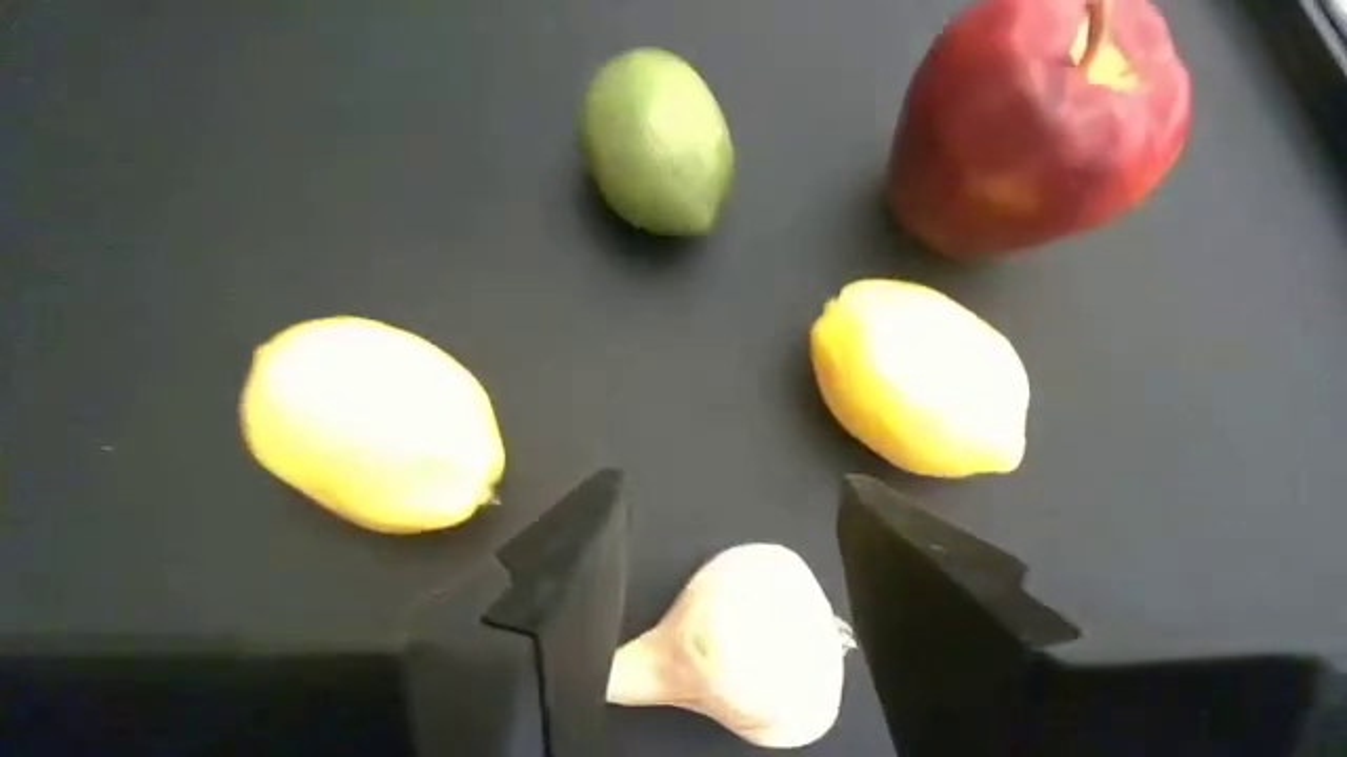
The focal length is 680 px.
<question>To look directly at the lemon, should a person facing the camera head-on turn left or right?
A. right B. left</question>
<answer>B. left</answer>
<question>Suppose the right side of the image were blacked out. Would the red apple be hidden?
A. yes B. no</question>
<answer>A. yes</answer>
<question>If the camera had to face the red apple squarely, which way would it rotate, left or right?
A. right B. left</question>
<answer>A. right</answer>
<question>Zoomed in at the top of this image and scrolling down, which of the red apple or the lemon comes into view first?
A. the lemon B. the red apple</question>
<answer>B. the red apple</answer>
